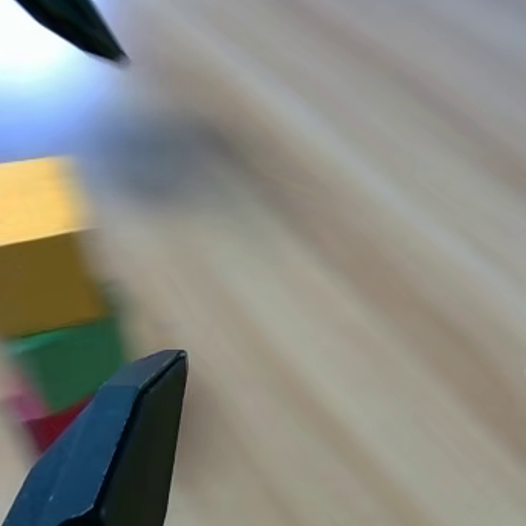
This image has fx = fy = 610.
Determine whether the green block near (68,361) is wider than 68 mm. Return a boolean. False
